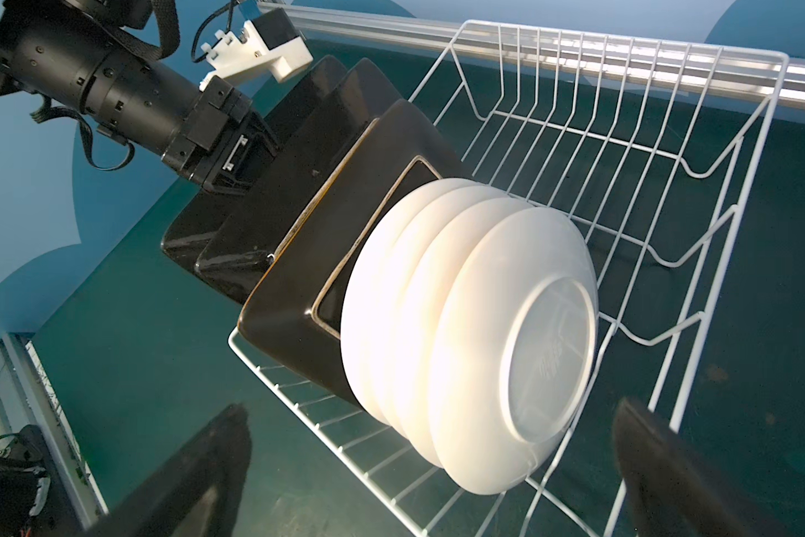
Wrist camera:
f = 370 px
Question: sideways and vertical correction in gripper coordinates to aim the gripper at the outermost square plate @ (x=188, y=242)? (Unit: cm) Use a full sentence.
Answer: The in-plane displacement from the gripper axis to the outermost square plate @ (x=188, y=242) amounts to 18.0 centimetres to the left and 5.7 centimetres down.

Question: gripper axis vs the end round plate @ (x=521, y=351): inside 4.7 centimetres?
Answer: No.

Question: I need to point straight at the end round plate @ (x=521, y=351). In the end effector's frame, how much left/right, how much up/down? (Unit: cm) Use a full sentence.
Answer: The alignment correction needed for the end round plate @ (x=521, y=351) in gripper coordinates is 6.4 centimetres to the right and 9.7 centimetres down.

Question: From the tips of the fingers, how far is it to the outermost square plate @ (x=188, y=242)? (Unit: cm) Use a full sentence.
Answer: Right now, the outermost square plate @ (x=188, y=242) is 26.1 centimetres from the gripper tips.

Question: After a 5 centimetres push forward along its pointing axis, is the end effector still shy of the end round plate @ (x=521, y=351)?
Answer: Yes.

